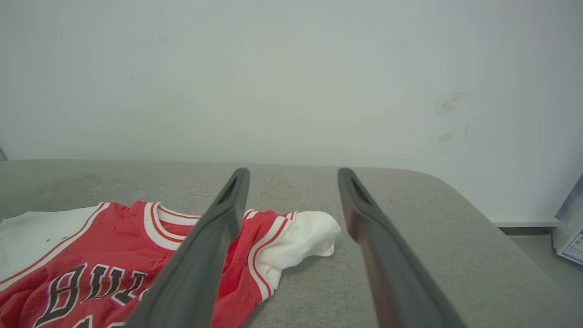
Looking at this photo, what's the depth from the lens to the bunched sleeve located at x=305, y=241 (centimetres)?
23.3 cm
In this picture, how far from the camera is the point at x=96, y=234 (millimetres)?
268 mm
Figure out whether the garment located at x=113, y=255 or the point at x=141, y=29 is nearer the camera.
the garment located at x=113, y=255
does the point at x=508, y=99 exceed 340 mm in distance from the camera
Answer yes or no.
yes
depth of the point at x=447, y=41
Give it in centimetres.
51.6 cm
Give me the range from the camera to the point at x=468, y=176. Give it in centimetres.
66.7 cm
